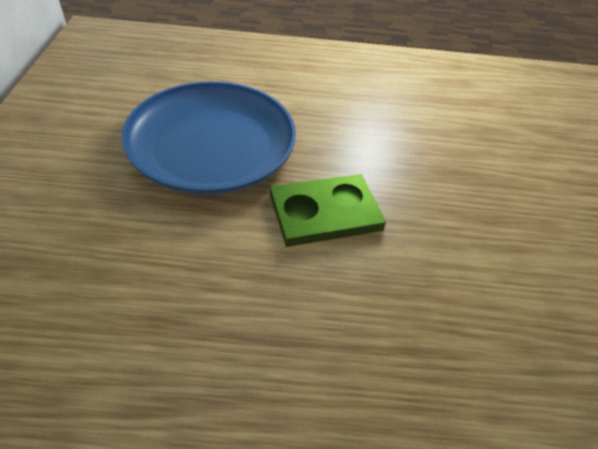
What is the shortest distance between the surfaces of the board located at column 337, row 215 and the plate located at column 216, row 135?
about 0.011 m
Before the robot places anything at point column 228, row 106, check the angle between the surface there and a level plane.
about 17°
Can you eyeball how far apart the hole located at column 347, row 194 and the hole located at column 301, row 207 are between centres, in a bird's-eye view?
about 0.064 m
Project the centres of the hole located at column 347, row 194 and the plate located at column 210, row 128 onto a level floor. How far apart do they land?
about 0.210 m
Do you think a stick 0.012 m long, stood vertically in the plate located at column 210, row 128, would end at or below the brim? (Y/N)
Y
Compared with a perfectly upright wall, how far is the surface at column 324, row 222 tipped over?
about 90°
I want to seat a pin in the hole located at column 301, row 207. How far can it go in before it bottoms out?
about 0.015 m
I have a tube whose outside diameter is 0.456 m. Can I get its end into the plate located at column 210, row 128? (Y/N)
N
